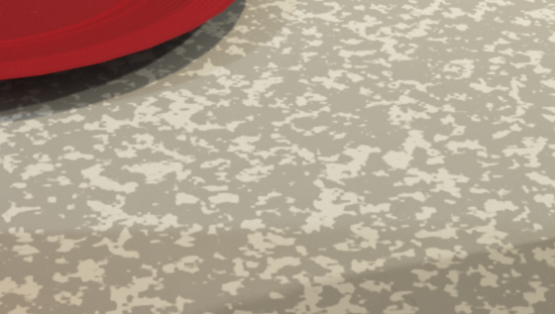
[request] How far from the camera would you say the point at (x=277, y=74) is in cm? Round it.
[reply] 52cm
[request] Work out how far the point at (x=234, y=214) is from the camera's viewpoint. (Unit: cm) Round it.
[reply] 44cm
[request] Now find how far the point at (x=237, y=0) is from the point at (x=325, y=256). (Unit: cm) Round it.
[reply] 20cm
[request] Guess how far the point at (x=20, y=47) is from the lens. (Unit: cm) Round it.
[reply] 52cm
